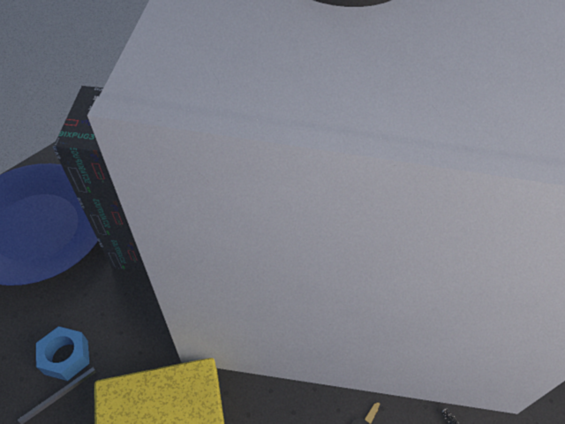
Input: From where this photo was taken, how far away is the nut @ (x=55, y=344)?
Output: about 0.506 m
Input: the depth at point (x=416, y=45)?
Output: about 0.281 m
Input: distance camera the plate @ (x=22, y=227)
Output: about 0.584 m
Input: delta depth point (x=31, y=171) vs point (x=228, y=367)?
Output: about 0.114 m
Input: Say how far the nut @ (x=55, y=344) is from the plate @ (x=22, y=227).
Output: about 0.145 m
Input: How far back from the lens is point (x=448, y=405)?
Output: about 0.488 m
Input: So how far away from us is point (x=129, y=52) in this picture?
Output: about 0.271 m
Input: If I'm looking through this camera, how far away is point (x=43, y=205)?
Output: about 0.600 m
